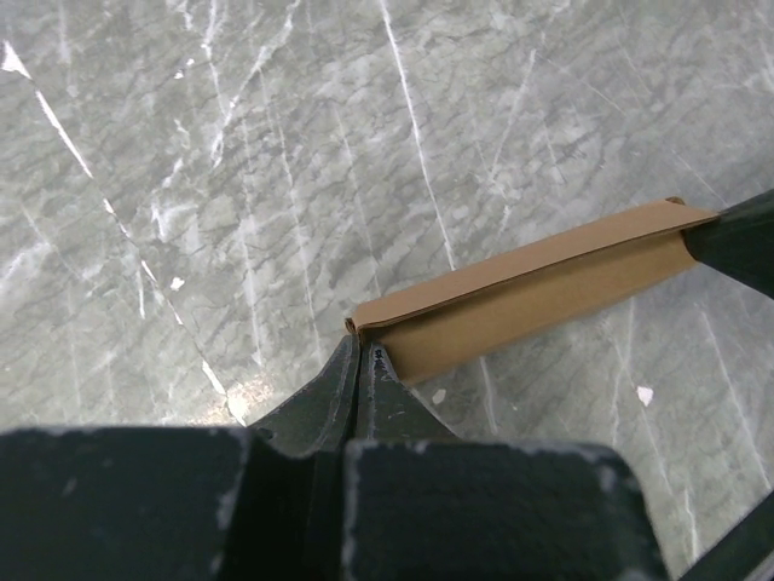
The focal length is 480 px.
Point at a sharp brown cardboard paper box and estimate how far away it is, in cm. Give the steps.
Position in the image: (433, 326)
Edges: (523, 247), (551, 326)
Size in the image = √((551 − 523)² + (326 − 247)²) = 84 px
Actual size ≈ 2.9 cm
Depth = focal length × actual size ÷ size in the image = 480 × 2.9 ÷ 84 = 16.6 cm
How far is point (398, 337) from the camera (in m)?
0.151
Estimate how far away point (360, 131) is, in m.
0.263
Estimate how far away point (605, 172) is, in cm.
26.8
